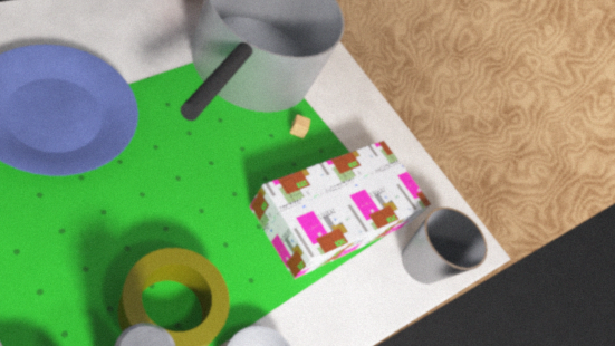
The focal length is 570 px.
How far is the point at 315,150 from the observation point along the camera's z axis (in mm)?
832

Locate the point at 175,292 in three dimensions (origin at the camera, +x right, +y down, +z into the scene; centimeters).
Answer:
(-15.1, 13.8, 63.1)

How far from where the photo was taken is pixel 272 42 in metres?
0.918

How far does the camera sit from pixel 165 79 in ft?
2.617

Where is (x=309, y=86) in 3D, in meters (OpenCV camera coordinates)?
(0.001, -0.127, 0.848)

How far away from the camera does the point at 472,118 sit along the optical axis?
1054mm

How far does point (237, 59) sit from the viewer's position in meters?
0.697

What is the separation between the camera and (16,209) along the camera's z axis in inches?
23.96

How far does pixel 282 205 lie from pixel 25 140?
1.068 feet

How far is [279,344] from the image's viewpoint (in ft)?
2.045

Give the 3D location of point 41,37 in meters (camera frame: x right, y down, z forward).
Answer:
(-0.369, -0.190, 0.756)

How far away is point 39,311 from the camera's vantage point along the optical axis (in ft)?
1.835

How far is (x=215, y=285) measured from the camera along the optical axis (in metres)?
0.604
